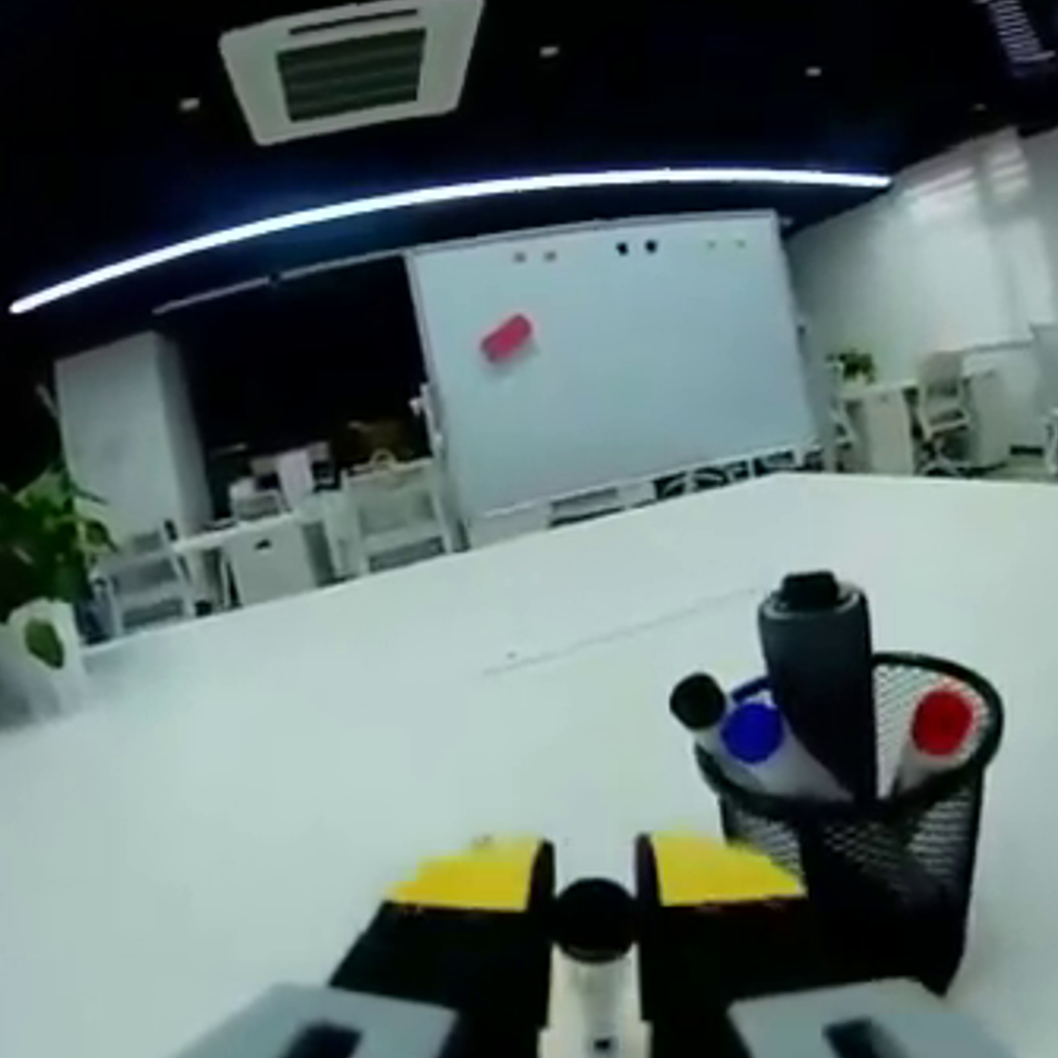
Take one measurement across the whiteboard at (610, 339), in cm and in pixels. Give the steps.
True size ≈ 58.3 cm
Edge pixels: (590, 227), (636, 478)
Apparent size = sqrt((636 - 590)^2 + (478 - 227)^2) = 255 px
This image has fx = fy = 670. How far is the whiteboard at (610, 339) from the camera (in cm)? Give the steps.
Distance = focal length * true size / apparent size = 670 * 58.3 / 255 = 153.2 cm
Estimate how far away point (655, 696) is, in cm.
43.9
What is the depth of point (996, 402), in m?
4.367
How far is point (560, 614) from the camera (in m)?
0.679
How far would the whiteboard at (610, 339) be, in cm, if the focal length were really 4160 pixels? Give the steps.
Distance = focal length * true size / apparent size = 4160 * 58.3 / 255 = 951.1 cm
